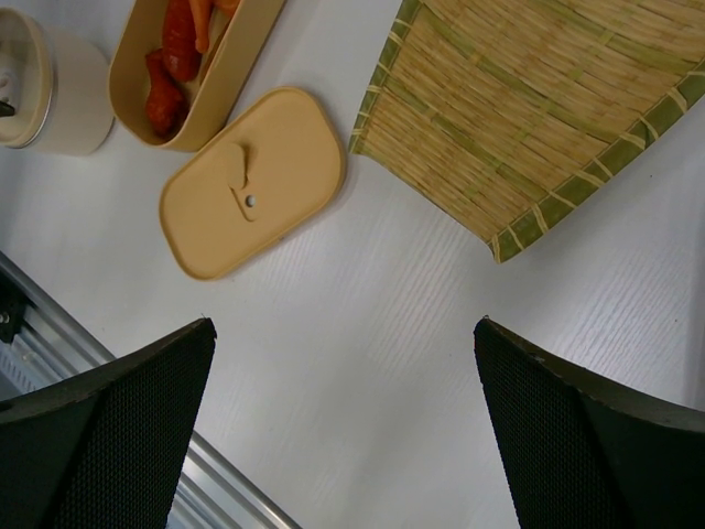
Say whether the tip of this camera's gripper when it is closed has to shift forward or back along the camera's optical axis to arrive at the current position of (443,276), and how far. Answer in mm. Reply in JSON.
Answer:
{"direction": "forward", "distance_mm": 148}

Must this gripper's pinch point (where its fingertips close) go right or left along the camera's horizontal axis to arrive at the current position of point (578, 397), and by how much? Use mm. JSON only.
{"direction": "right", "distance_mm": 49}

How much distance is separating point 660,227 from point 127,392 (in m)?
0.273

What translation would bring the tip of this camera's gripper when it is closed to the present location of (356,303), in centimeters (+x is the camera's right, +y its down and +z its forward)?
(0.7, 0.7, 17.8)

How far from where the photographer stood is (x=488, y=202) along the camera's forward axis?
0.843 ft

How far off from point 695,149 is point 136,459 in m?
0.292

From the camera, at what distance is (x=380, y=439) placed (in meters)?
0.329

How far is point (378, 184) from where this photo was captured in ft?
1.021

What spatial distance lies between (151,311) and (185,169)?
147mm

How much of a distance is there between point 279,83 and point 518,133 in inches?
7.44

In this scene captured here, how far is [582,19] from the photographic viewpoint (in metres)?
0.244

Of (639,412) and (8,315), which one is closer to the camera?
(639,412)

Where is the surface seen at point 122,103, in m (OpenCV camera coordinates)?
(-0.198, -0.143, 0.369)

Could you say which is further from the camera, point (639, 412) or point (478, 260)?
point (478, 260)

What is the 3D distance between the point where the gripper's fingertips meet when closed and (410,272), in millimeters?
165

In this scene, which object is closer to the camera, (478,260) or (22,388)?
(478,260)

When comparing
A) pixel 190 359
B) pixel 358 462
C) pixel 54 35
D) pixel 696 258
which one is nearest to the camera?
pixel 190 359

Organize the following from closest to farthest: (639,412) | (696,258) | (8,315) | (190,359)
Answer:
1. (639,412)
2. (190,359)
3. (696,258)
4. (8,315)

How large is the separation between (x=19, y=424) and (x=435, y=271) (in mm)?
259

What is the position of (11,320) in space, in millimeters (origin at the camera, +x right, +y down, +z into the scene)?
(-410, 63, 513)

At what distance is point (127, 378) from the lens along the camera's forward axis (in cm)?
9.4

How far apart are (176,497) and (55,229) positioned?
1.043ft

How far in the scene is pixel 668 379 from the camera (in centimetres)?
24.6

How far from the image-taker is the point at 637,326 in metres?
0.250

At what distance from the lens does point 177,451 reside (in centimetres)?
12.0

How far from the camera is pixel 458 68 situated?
0.877 ft

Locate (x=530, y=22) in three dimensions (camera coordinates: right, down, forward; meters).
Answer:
(0.106, -0.147, 0.255)
